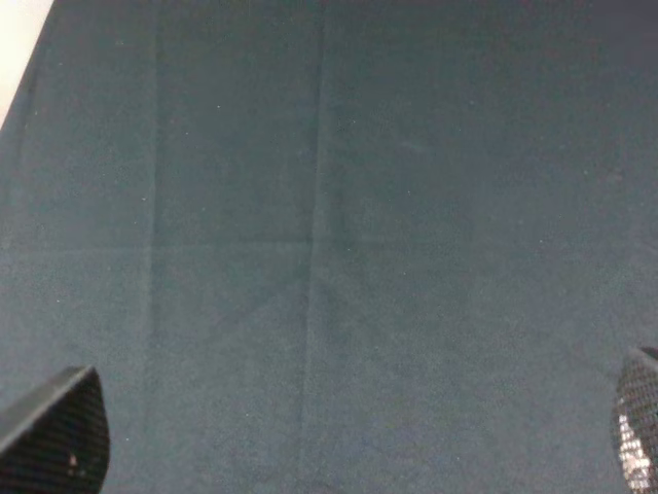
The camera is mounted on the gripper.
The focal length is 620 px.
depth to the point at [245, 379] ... 35 centimetres
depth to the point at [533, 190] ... 41 centimetres
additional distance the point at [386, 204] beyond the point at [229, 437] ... 7 centimetres
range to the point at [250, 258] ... 39 centimetres
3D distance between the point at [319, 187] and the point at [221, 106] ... 10 centimetres
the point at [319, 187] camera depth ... 42 centimetres
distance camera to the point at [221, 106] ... 45 centimetres
